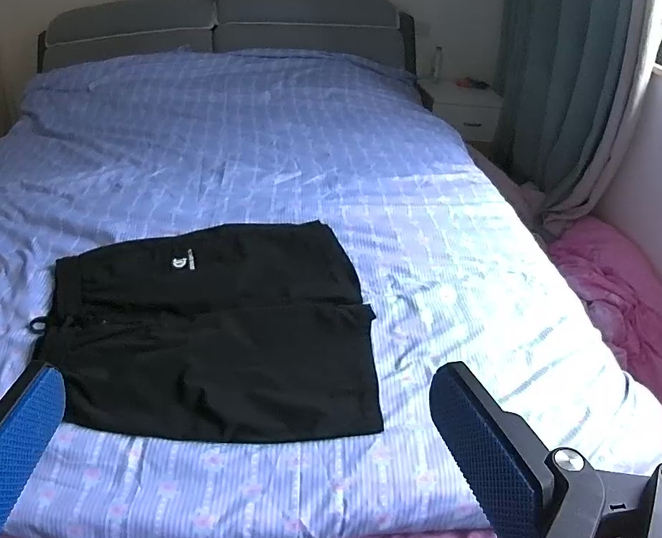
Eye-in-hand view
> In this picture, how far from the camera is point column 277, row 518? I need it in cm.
I'd estimate 44.1 cm.
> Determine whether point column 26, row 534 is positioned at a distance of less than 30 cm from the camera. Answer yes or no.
No.
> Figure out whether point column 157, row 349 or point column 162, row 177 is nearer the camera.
It looks like point column 157, row 349 is nearer.
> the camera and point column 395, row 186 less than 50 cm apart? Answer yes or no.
No.
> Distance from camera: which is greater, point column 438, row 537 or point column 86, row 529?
My answer is point column 438, row 537.
